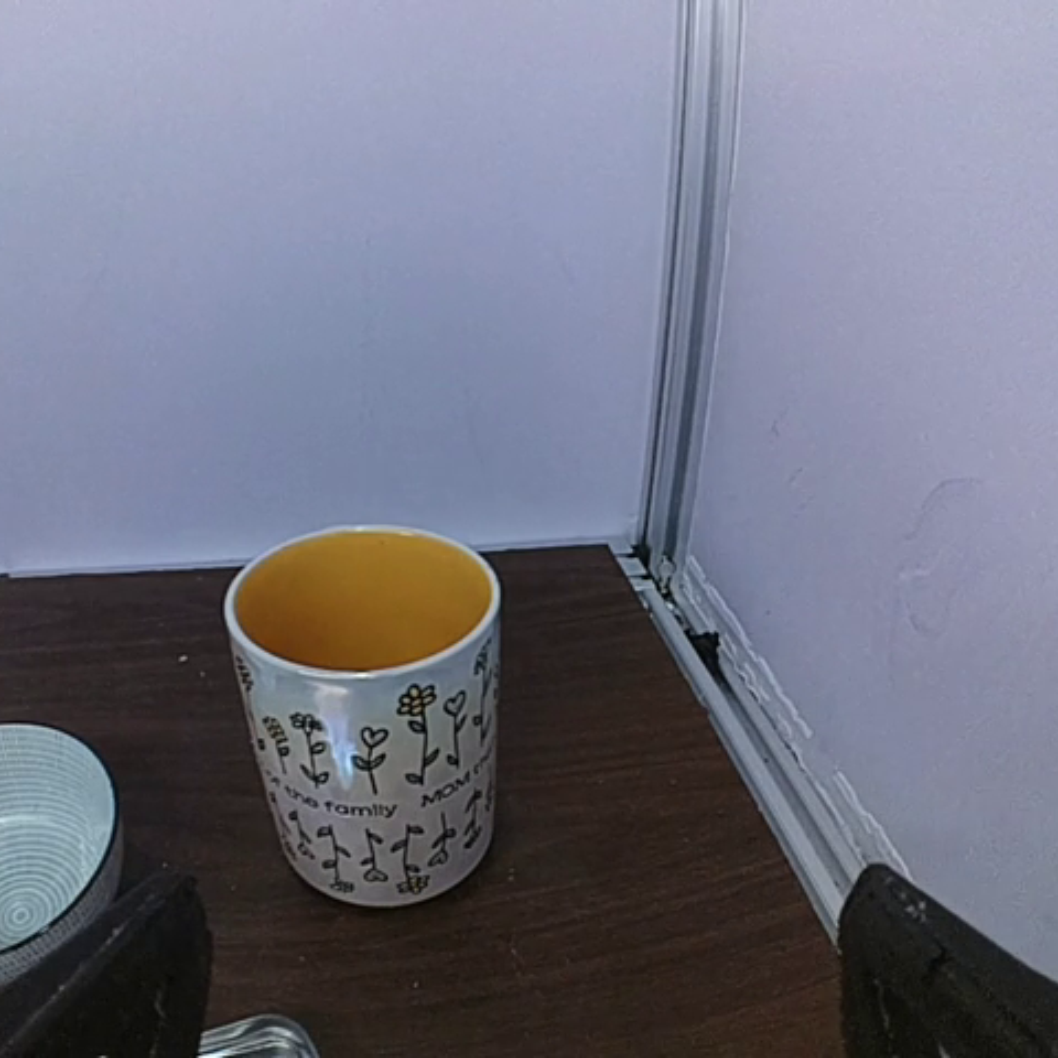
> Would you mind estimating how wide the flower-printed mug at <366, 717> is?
about 8.1 centimeters
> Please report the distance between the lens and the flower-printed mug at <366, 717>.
about 20.3 centimeters
